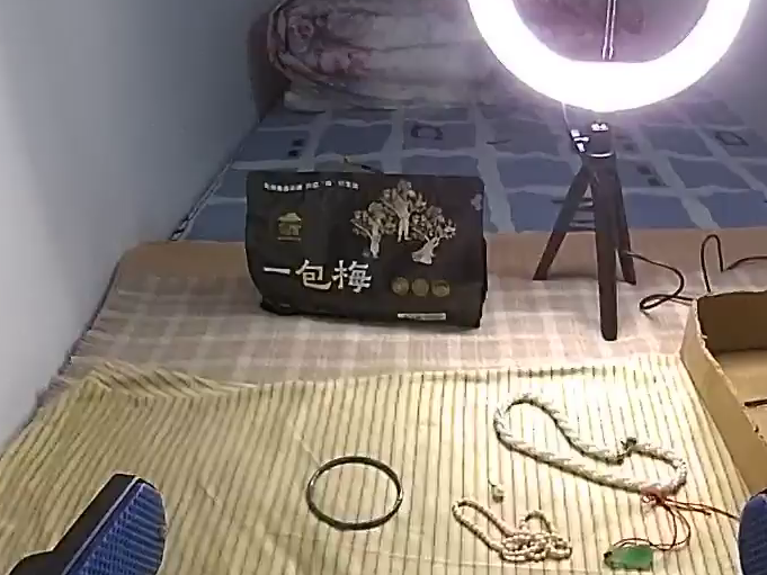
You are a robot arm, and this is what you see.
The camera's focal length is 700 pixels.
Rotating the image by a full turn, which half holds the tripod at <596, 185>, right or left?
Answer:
right
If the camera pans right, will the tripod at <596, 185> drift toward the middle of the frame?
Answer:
yes
